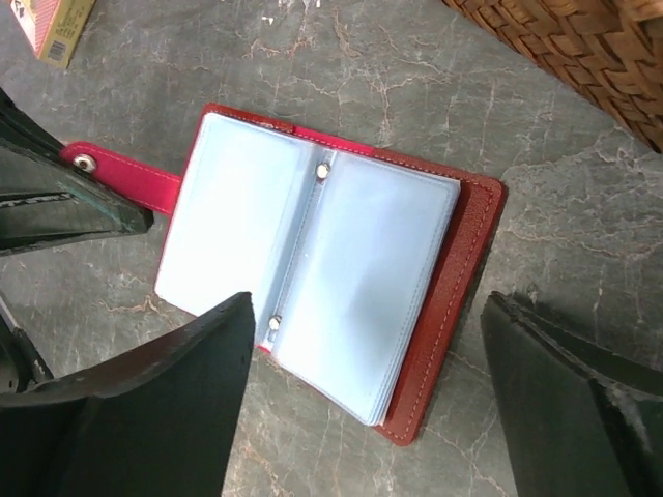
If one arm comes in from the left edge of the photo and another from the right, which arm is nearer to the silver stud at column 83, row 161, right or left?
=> Left
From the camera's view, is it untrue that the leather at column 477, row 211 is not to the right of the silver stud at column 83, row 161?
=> Yes
